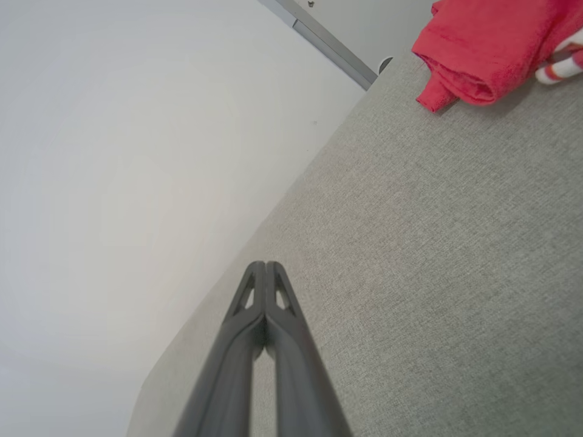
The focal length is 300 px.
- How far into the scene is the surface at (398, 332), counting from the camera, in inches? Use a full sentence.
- The camera sees the surface at (398, 332) at a depth of 7.3in.
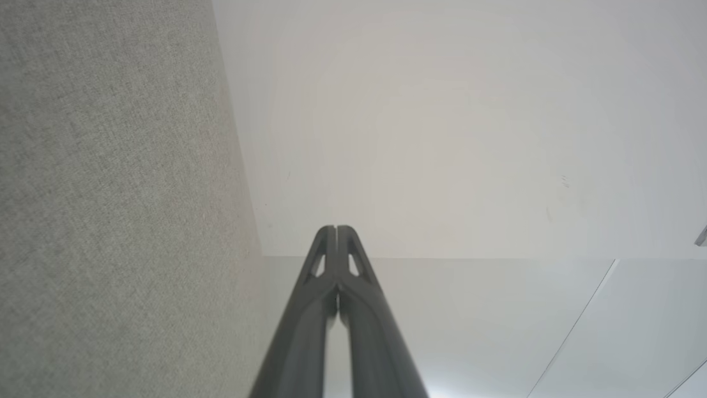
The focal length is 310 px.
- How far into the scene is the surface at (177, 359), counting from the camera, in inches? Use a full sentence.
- The camera sees the surface at (177, 359) at a depth of 9.2in.
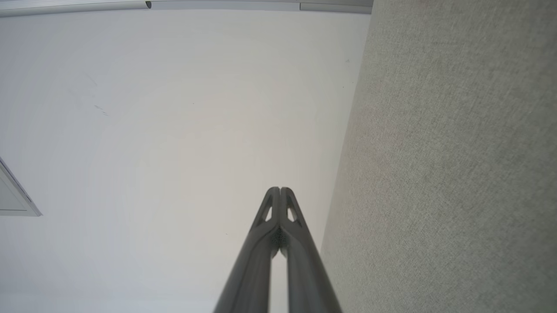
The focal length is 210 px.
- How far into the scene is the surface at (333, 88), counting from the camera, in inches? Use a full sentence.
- The camera sees the surface at (333, 88) at a depth of 22.3in.
